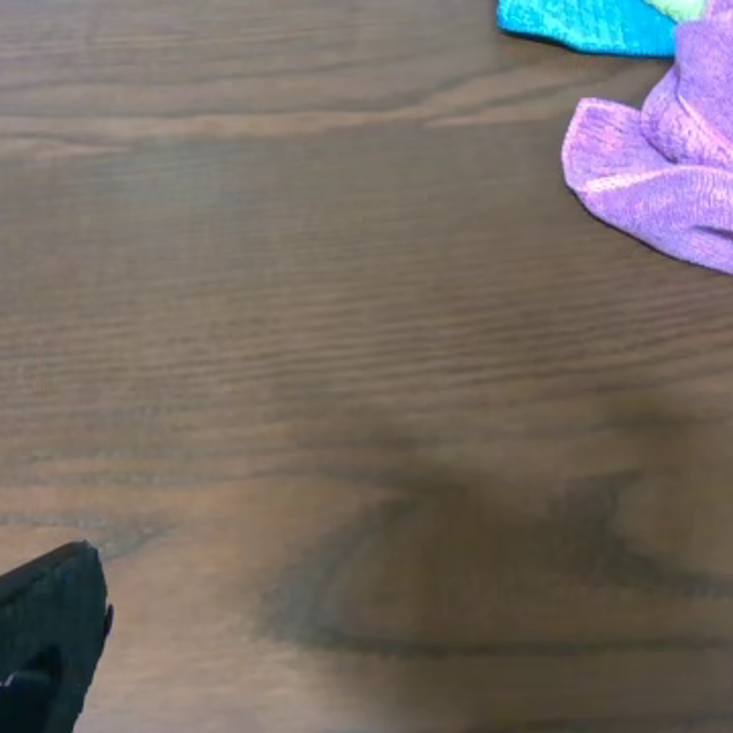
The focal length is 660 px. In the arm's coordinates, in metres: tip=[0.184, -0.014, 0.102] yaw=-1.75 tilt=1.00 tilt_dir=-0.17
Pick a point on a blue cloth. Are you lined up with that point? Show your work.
Blue cloth: at (615, 33)
Spot straight below the gripper: (427, 694)
Offset right in the image: about 0.096 m
Offset up in the image: about 0.310 m
Image right, in the arm's axes = (cos(yaw), sin(yaw)) = (cos(-1.75), sin(-1.75)) = (-0.178, -0.984)
Image up, in the arm's axes = (-sin(yaw), cos(yaw)) = (0.984, -0.178)
Move = offset right * image right + offset up * image up = 0.096 * (-0.178, -0.984) + 0.310 * (0.984, -0.178) = (0.288, -0.150) m
New position = tip + move = (0.184, -0.014) + (0.288, -0.150) = (0.472, -0.164) m
Distance to move = sqrt(0.288^2 + (-0.150)^2) = 0.325 m
Lined up (within 0.02 m)? 0.325 >= 0.02, so no
